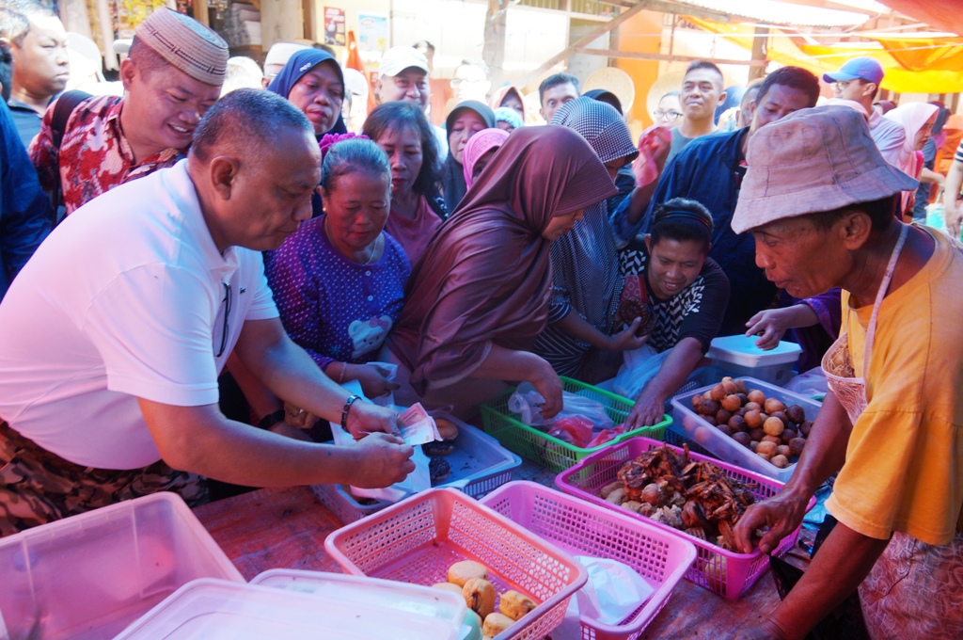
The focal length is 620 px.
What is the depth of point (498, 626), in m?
1.259
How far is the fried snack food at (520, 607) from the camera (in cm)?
133.1
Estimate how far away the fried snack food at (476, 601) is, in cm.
136.5
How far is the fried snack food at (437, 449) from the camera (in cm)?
223.8
